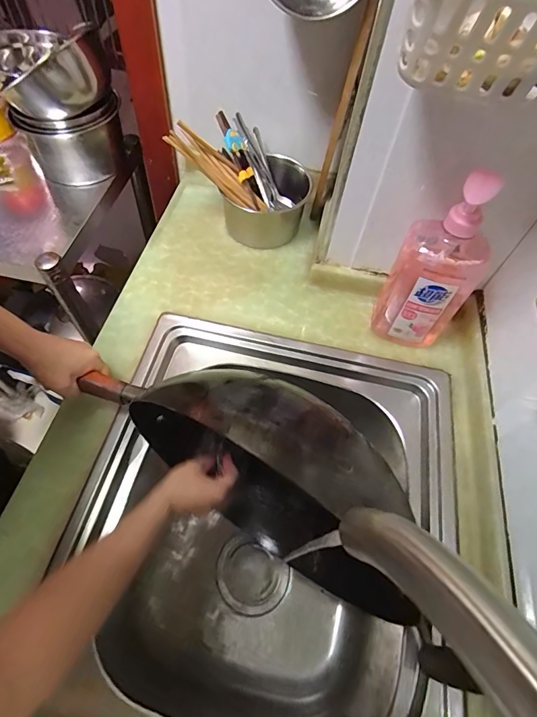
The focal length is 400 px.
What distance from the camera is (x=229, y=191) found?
616mm

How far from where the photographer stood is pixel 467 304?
0.609m

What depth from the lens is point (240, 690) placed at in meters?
0.552

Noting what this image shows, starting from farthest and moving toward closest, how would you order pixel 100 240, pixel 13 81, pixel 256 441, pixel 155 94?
pixel 100 240
pixel 155 94
pixel 13 81
pixel 256 441

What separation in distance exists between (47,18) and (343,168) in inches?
26.23

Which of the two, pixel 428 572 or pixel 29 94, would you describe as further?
pixel 29 94

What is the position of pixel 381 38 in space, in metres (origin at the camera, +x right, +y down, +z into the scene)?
(0.110, -0.316, 0.372)

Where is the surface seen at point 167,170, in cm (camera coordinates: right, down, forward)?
(-21.2, -39.5, 79.8)

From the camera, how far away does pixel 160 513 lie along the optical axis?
47.5 centimetres

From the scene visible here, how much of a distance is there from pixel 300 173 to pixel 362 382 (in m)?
0.375

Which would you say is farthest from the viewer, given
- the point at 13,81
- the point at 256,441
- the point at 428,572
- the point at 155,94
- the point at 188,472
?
the point at 155,94

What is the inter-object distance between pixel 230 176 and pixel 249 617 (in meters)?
0.672

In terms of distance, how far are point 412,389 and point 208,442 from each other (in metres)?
0.297

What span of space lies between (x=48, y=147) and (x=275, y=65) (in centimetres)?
43.9

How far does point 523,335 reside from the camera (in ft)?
1.906

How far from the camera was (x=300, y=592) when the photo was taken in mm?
658

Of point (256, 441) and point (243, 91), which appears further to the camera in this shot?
point (243, 91)

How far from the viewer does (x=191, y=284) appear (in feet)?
2.092

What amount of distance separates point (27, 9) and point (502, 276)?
953mm

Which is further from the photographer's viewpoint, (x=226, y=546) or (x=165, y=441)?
(x=226, y=546)

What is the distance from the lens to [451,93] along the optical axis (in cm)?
30.2

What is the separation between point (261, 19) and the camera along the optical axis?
0.549m

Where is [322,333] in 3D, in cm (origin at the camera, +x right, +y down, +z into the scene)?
(8.0, -4.1, 61.0)
